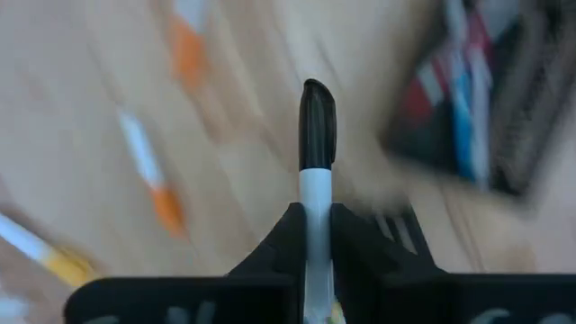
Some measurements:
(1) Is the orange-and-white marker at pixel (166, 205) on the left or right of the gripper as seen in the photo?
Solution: left
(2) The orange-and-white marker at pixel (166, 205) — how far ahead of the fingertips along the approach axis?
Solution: 0.094 metres
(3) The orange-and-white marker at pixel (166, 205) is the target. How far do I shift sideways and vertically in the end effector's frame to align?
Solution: left 0.101 metres / down 0.049 metres
